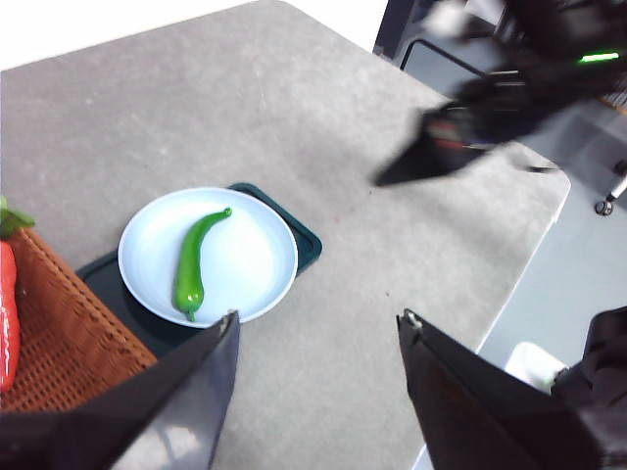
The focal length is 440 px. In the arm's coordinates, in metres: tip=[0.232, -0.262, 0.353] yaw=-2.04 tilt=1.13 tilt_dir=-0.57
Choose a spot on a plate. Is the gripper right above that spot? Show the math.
Plate: at (254, 264)
Where the gripper would land: below the image
Gap right in the image ≈ -0.017 m
Gap up in the image ≈ 0.286 m
Image right, in the arm's axes = (cos(yaw), sin(yaw)) = (cos(-2.04), sin(-2.04)) = (-0.452, -0.892)
Image up, in the arm's axes = (-sin(yaw), cos(yaw)) = (0.892, -0.452)
Move = gap right × image right + gap up × image up = -0.017 × (-0.452, -0.892) + 0.286 × (0.892, -0.452) = (0.263, -0.114) m
Target = tip + move = (0.232, -0.262) + (0.263, -0.114) = (0.495, -0.376) m
Distance to move = √(0.263² + (-0.114)²) = 0.287 m
Lined up (within 0.02 m)? 0.287 ≥ 0.02, so no
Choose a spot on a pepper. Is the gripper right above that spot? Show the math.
Pepper: at (194, 264)
Where the gripper would land: below the image
Gap right in the image ≈ -0.086 m
Gap up in the image ≈ 0.259 m
Image right, in the arm's axes = (cos(yaw), sin(yaw)) = (cos(-2.04), sin(-2.04)) = (-0.452, -0.892)
Image up, in the arm's axes = (-sin(yaw), cos(yaw)) = (0.892, -0.452)
Move = gap right × image right + gap up × image up = -0.086 × (-0.452, -0.892) + 0.259 × (0.892, -0.452) = (0.270, -0.040) m
Target = tip + move = (0.232, -0.262) + (0.270, -0.040) = (0.502, -0.302) m
Distance to move = √(0.270² + (-0.040)²) = 0.273 m
Lined up (within 0.02 m)? 0.273 ≥ 0.02, so no
